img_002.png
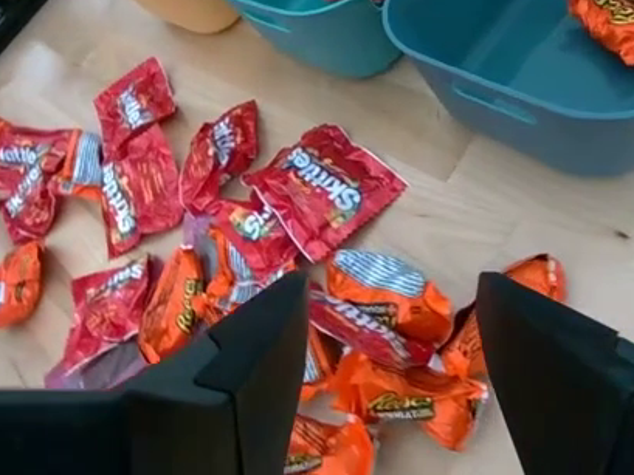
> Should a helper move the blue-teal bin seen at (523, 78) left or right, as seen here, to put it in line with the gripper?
left
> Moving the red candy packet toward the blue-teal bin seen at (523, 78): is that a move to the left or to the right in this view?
right
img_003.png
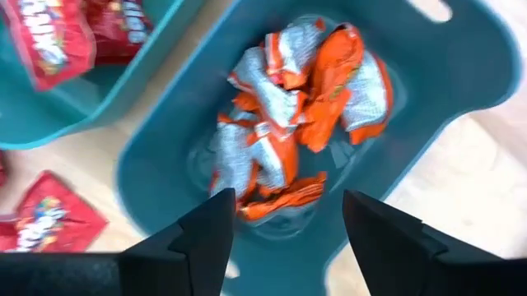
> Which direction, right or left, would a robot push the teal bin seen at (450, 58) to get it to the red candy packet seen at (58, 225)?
left
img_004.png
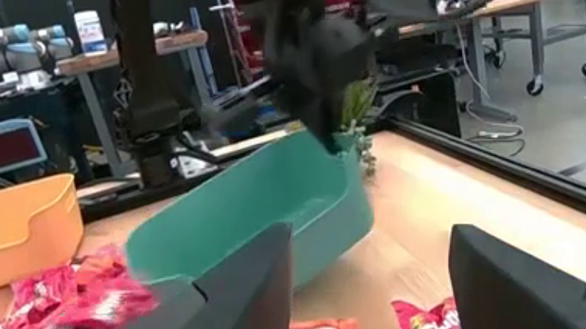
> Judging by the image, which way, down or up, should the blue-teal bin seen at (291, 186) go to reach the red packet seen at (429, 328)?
down
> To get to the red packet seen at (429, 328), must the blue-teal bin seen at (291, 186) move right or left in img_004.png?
right
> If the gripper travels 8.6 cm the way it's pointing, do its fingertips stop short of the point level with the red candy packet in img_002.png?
Yes
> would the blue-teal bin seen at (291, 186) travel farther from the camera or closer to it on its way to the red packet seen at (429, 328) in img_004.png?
closer
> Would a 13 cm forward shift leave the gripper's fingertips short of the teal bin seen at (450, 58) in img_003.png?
No
